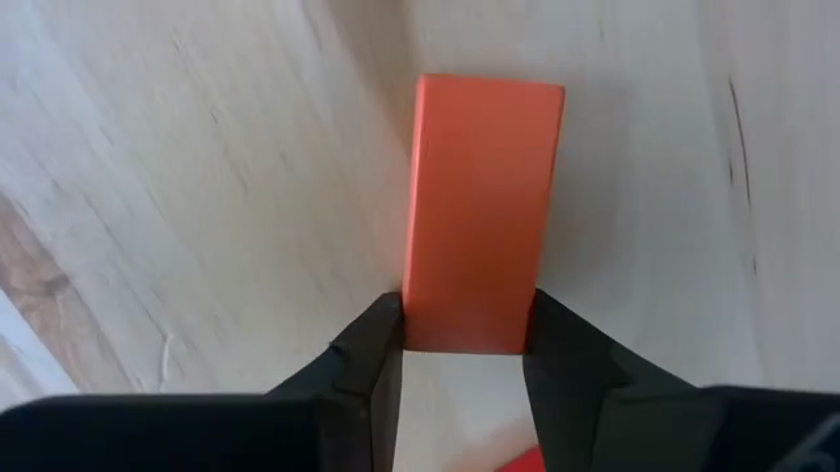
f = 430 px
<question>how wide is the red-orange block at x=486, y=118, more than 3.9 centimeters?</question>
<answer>No.</answer>
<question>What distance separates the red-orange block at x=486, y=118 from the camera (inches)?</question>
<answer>3.3 inches.</answer>
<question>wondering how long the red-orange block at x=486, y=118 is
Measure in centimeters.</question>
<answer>5.7 centimeters.</answer>
